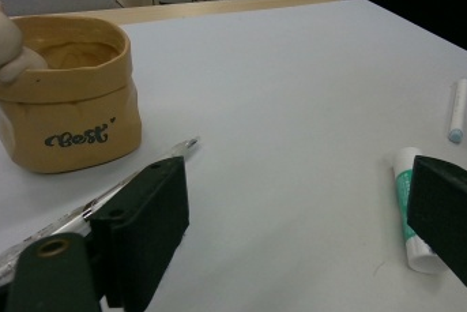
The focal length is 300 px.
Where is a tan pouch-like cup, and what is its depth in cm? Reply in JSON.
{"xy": [70, 120], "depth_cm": 16.9}
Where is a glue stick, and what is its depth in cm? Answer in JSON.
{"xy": [424, 262], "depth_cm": 18.6}
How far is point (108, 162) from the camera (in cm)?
20.9
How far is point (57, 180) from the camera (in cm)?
19.1
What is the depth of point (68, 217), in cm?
16.8
